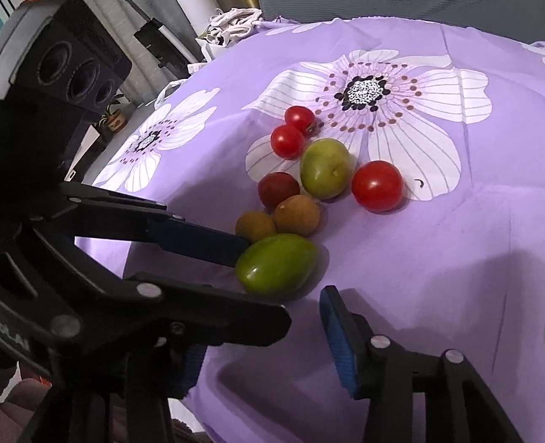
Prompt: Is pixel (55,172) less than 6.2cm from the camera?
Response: No

